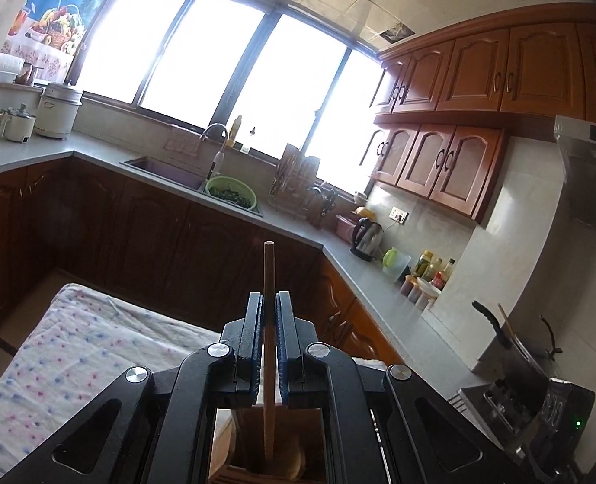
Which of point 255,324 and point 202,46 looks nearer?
point 255,324

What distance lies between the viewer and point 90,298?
1.265 ft

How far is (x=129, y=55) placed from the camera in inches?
53.83

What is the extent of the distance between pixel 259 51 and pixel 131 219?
153.0 cm

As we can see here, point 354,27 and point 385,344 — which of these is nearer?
point 385,344

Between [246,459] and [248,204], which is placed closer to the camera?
[246,459]

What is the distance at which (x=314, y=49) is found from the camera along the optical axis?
5.663 ft

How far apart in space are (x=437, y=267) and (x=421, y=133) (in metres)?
0.767

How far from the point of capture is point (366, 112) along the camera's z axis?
1862mm

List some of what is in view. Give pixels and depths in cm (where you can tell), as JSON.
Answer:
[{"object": "wooden utensil holder", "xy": [264, 478]}, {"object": "green colander", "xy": [232, 193], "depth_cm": 153.9}, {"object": "wooden chopstick", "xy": [269, 276], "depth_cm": 13.6}, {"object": "kettle", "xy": [366, 237], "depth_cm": 157.6}, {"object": "sink", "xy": [161, 170]}, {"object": "dotted tablecloth", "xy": [75, 353], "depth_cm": 27.3}]

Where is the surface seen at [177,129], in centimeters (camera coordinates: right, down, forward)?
(-79.4, -75.2, 154.2)

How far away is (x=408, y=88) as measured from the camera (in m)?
1.376

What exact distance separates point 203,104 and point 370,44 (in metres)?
1.437

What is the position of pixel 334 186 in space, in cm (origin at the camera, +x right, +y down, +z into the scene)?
(29.7, -44.7, 211.8)

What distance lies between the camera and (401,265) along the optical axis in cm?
139.0

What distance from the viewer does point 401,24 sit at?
1213 millimetres

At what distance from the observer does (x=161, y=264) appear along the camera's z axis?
4.188ft

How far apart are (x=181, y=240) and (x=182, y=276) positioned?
20.7 cm
